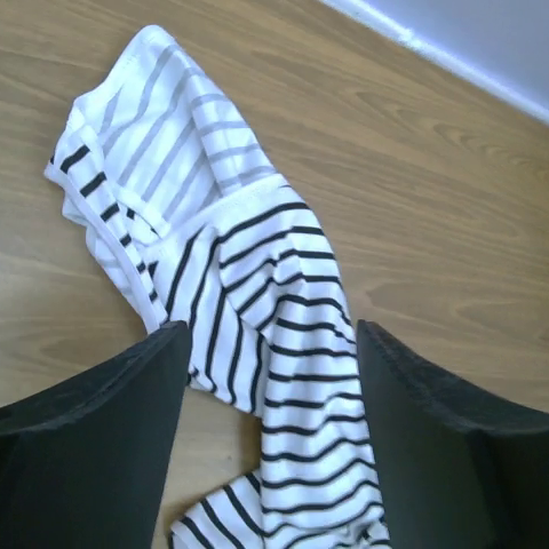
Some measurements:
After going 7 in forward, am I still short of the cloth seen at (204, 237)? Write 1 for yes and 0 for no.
0
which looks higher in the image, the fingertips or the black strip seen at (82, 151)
the black strip seen at (82, 151)
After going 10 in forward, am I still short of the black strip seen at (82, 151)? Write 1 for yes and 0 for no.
0
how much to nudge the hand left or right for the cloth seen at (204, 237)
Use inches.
left 2.1 in
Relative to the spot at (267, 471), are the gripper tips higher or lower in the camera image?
higher
